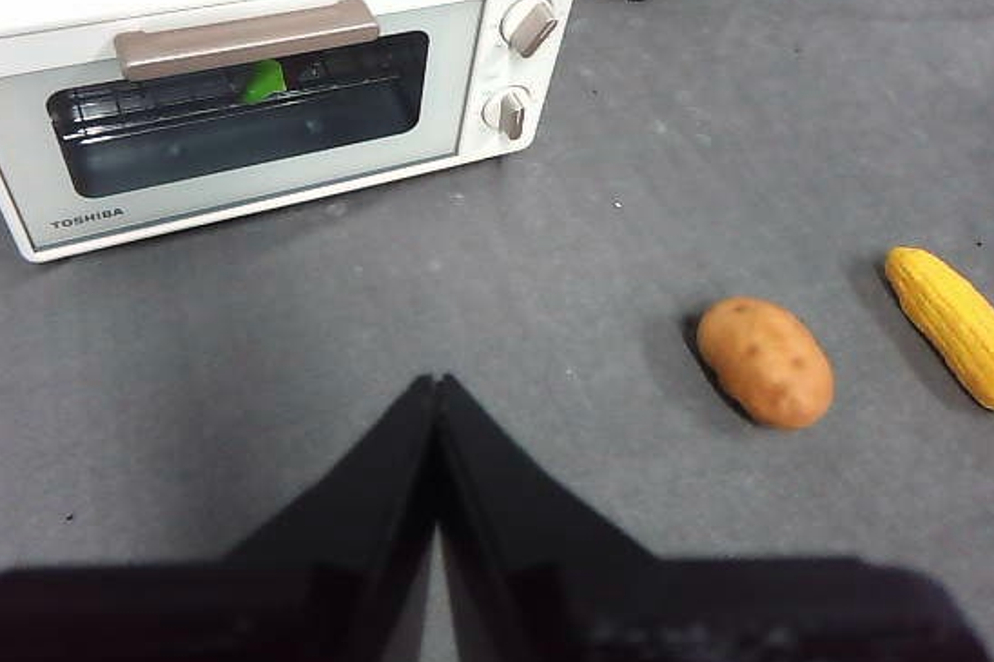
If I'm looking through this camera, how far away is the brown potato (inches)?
19.9
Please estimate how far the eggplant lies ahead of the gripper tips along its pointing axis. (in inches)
15.3
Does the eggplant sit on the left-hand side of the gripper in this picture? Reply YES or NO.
YES
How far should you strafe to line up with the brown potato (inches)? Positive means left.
-7.9
